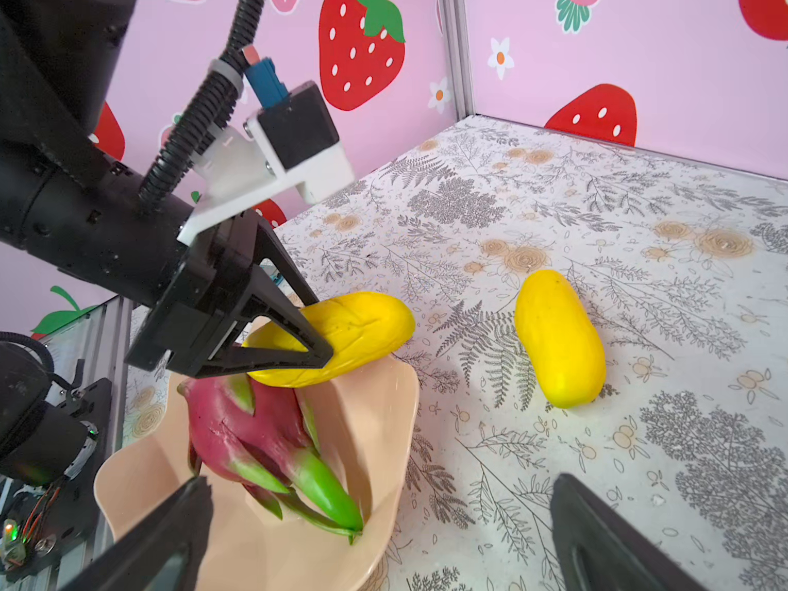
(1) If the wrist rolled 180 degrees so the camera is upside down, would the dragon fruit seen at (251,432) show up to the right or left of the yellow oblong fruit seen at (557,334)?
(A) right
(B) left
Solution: A
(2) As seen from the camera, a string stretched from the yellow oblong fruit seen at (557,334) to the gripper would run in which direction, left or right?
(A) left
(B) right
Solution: A
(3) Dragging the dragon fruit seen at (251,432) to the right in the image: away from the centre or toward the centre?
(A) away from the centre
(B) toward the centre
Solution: B
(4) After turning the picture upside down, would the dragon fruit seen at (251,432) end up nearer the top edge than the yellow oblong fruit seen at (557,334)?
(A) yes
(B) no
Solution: A
